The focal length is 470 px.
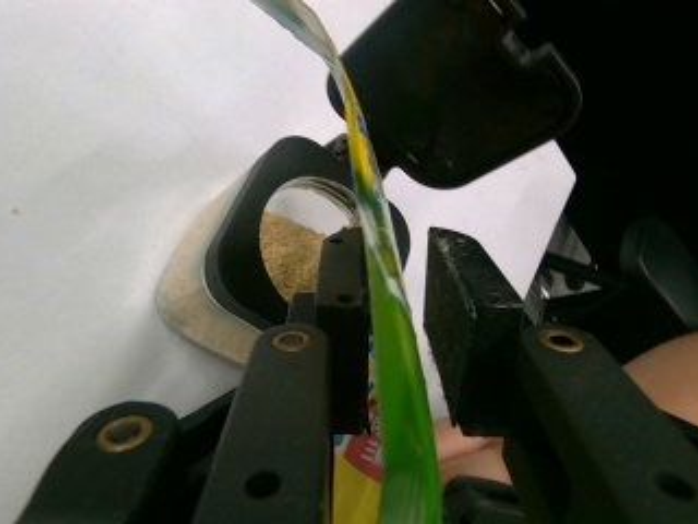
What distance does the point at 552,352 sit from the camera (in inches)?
2.79

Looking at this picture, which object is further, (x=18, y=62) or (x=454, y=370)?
(x=18, y=62)

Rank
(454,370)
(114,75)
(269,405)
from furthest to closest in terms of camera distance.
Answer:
(114,75)
(454,370)
(269,405)

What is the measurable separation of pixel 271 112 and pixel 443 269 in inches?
8.37

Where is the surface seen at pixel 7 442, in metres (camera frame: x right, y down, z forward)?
(-0.128, 0.068, 0.175)

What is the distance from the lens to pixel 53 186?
0.661 ft

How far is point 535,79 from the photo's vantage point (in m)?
0.15

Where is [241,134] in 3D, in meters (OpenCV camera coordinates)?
(-0.060, -0.071, 0.262)

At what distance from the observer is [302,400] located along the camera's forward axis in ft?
0.20

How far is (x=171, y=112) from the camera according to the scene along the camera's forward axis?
240 millimetres

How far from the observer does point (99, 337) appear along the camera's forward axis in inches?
7.88

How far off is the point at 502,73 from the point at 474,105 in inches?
0.60

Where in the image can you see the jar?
[291, 249]

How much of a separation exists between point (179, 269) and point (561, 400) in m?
0.19

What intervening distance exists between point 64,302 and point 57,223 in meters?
0.03

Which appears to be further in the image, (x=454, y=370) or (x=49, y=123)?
(x=49, y=123)

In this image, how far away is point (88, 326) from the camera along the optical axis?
0.20 metres

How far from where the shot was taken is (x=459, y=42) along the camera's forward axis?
0.15 metres
